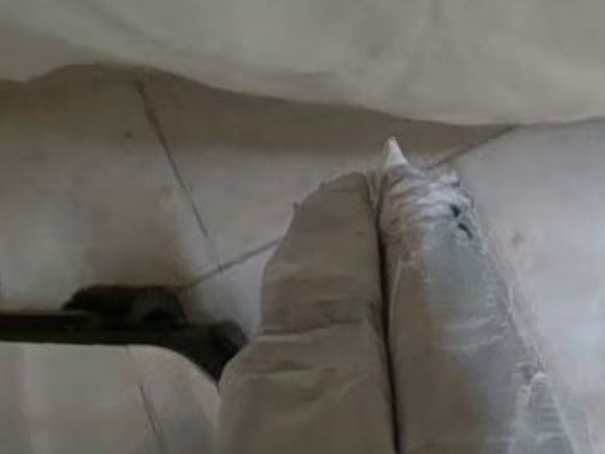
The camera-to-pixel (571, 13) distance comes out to 28 cm.
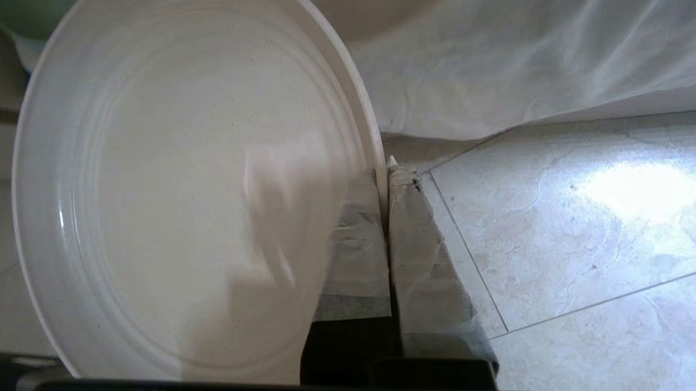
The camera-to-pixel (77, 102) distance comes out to 18 cm.
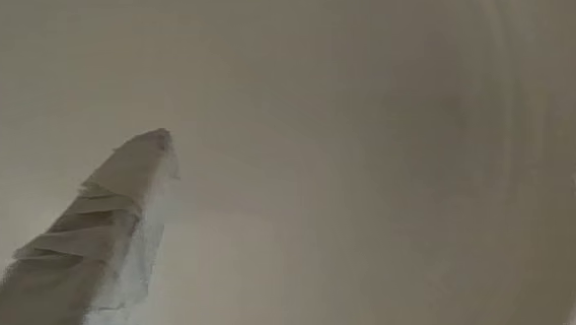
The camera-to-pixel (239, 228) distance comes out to 16 cm.
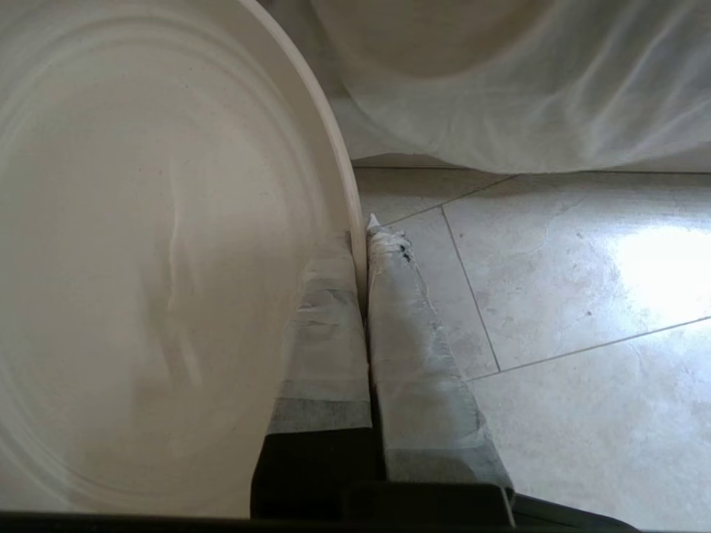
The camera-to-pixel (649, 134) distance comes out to 53 cm.
